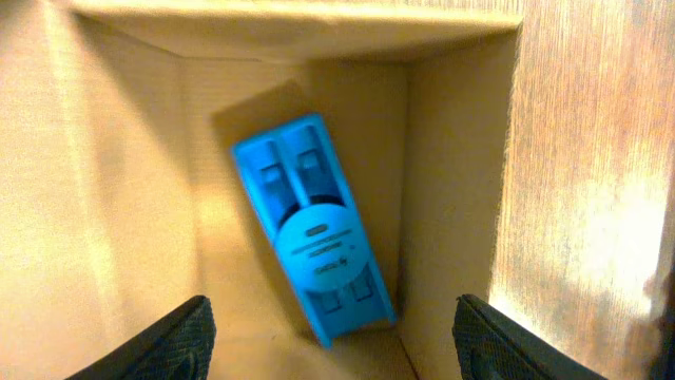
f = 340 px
Width of the blue case greater than 90 mm? Yes or no?
Answer:
No
